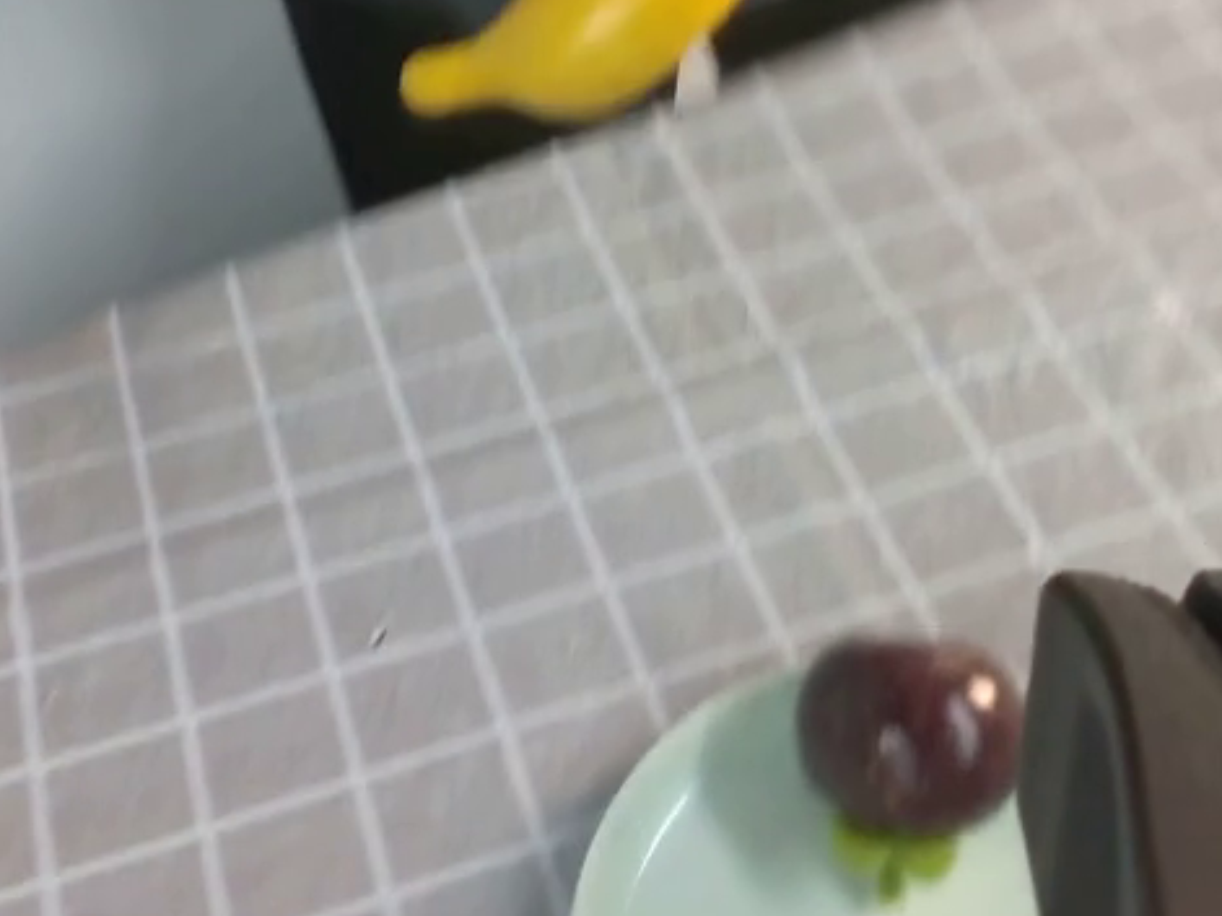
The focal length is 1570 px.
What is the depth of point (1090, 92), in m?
0.676
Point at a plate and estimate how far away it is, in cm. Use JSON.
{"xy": [709, 862], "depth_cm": 47.0}
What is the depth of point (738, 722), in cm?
48.8
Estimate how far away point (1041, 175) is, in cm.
64.7
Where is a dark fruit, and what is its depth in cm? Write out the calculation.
Location: (911, 725)
Edge pixels: (909, 642), (909, 834)
Size in the image = 834 - 642 = 192 px
Actual size: about 5.3 cm
Distance from the camera = focal length * actual size / size in the image = 1570 * 5.3 / 192 = 43.3 cm
